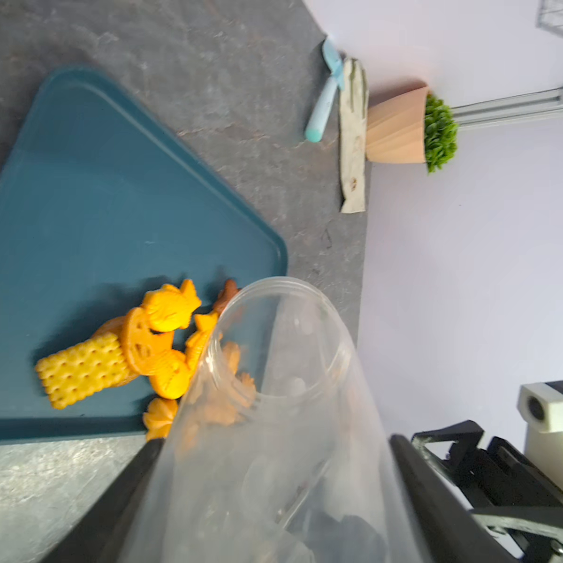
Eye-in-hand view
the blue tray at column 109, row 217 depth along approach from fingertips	159mm
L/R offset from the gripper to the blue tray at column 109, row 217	Left by 114mm
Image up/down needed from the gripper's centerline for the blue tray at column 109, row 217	Up
